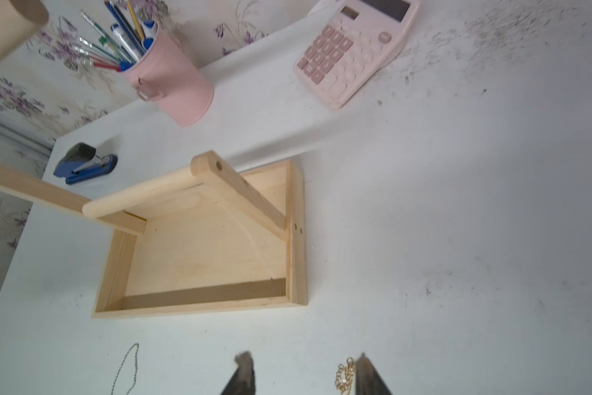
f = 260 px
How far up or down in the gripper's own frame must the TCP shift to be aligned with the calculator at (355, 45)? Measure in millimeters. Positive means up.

+130

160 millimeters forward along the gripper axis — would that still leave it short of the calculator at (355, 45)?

yes

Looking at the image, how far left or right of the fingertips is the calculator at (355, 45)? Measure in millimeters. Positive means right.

+69

